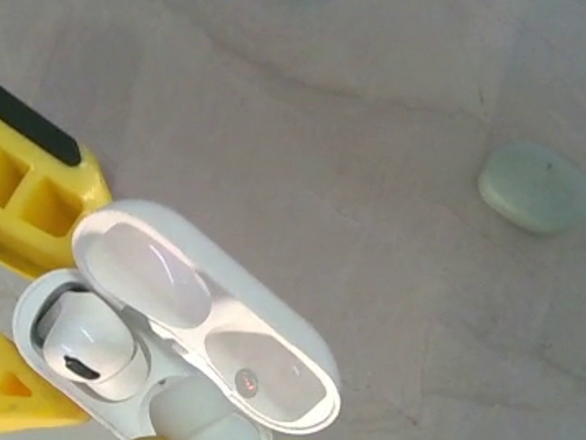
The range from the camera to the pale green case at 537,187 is 0.376 m.
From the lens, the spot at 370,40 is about 0.426 m away.
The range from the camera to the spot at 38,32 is 0.417 m.
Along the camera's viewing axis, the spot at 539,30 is 0.434 m out.
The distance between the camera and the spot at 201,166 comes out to 0.397 m.
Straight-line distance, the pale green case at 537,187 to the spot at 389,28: 0.139 m.
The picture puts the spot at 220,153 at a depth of 0.400 m.
